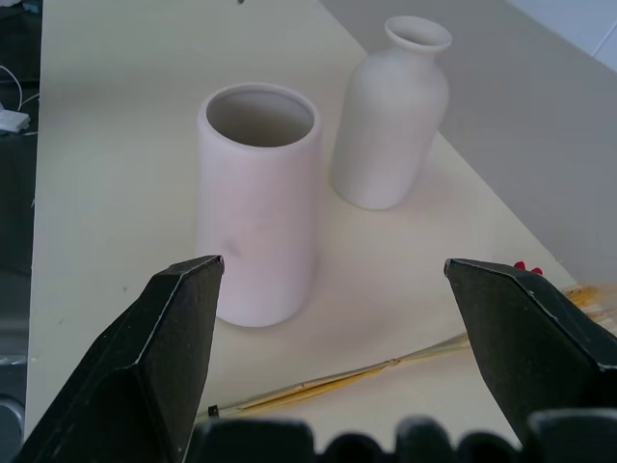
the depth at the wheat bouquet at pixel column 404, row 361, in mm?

261 mm.

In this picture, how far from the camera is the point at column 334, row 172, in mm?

338 mm.

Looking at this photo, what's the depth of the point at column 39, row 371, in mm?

226 mm.

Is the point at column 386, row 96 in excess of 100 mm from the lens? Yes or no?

Yes.

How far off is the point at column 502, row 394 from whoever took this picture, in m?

0.078 m.

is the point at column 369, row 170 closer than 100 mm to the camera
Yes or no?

No.

